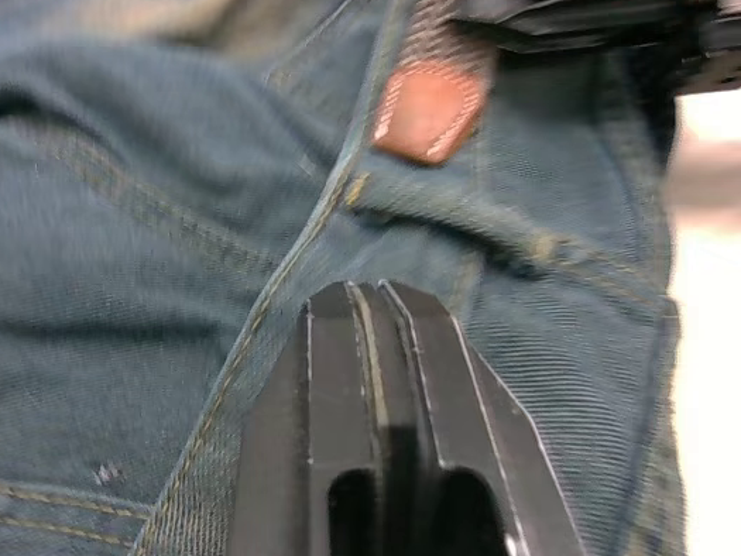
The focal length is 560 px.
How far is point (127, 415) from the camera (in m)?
0.10
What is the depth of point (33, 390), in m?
0.11
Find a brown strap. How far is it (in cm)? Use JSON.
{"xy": [436, 91], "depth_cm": 15.4}
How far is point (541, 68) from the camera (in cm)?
16.6
